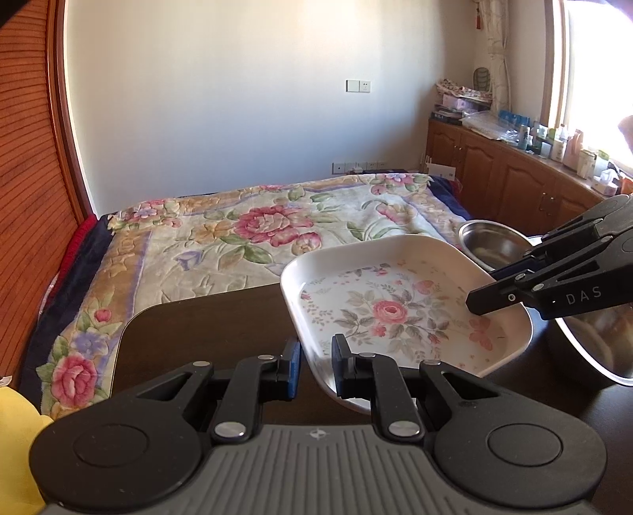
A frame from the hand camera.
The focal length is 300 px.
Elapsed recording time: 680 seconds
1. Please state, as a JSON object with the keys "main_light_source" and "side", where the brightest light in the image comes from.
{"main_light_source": "window", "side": "right"}
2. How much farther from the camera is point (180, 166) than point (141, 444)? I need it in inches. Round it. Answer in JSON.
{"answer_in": 65}
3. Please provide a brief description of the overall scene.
The image shows a bedroom in which a black gripper is positioned in the foreground near a table holding a tray and shiny metal bowls. A bed stands behind the table, and wooden cabinets with assorted items on top line the area beneath a bright window.
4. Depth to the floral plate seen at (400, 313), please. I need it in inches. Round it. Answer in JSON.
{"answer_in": 8}
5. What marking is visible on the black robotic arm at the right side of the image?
The black arm bears the marking "PIKA" in light lettering.
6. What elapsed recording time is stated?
The stated elapsed recording time is 680 seconds.
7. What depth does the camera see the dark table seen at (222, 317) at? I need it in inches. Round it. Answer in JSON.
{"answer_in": 11}
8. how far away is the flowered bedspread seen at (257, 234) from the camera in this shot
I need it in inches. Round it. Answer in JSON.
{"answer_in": 36}
